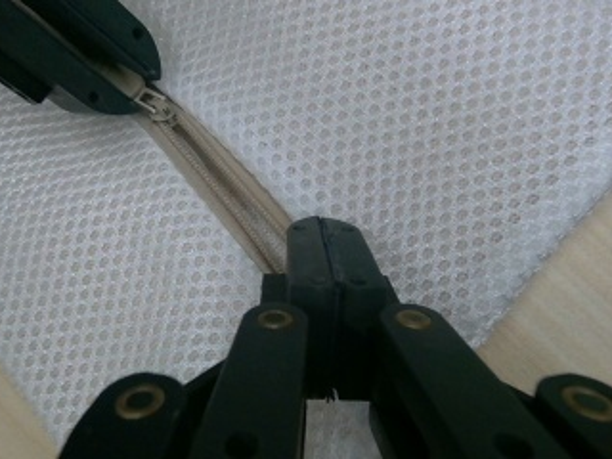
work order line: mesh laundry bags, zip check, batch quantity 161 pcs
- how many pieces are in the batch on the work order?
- the work order lists 161 pcs.
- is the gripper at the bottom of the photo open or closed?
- closed, or very nearly
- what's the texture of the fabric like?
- it's a mesh covered in lots of small holes, a bit like honeycomb.
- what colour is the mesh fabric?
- white
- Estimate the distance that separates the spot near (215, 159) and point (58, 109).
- Approximately 5.4 centimeters
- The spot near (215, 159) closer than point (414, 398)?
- No
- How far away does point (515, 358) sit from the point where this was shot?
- Approximately 10.5 centimeters
